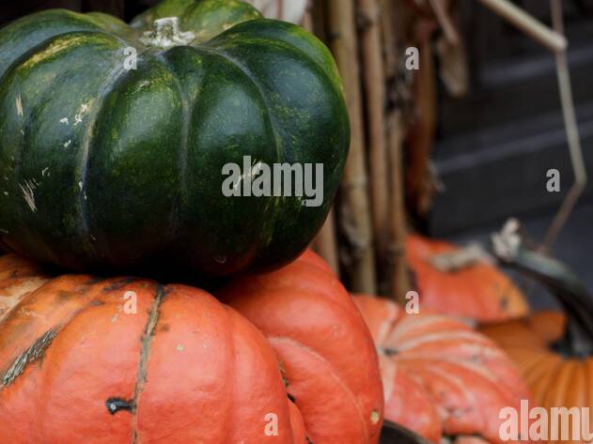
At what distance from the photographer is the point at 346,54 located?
8.85 feet

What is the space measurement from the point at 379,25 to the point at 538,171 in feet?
4.97

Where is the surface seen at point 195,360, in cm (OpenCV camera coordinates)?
(-11, 16, 158)

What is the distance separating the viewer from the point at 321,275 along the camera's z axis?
6.17ft

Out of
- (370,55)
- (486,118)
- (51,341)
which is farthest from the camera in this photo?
(486,118)

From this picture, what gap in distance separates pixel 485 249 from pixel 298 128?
1984 mm

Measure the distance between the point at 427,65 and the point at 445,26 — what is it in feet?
0.57

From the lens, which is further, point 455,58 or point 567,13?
point 567,13

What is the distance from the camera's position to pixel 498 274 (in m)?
3.36

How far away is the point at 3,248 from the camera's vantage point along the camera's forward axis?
182cm

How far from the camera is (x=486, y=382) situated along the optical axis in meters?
2.34

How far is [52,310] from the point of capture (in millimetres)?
1655

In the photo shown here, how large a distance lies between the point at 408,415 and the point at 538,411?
40 centimetres

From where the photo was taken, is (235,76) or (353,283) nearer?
(235,76)

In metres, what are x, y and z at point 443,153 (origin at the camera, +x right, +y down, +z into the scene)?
(0.42, -0.20, 4.04)

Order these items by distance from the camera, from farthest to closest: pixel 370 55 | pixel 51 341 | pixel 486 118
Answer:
pixel 486 118 → pixel 370 55 → pixel 51 341

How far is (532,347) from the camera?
2799 millimetres

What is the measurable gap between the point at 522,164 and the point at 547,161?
0.30 ft

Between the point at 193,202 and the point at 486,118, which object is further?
the point at 486,118

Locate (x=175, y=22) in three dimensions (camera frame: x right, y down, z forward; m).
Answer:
(-0.16, -0.26, 1.80)

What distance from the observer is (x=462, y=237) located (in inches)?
163

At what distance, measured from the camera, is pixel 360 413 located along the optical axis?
69.0 inches

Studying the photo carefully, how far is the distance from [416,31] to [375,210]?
45cm
